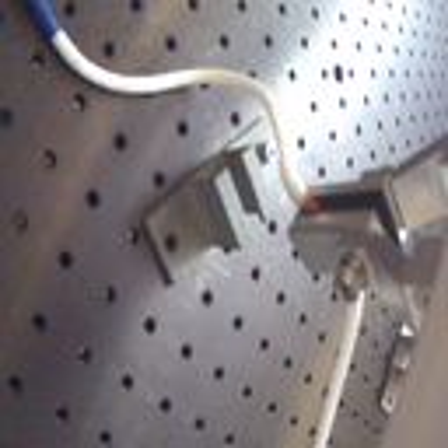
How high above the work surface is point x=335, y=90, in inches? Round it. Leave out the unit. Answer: 0
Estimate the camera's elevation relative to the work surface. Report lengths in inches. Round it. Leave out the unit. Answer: 7
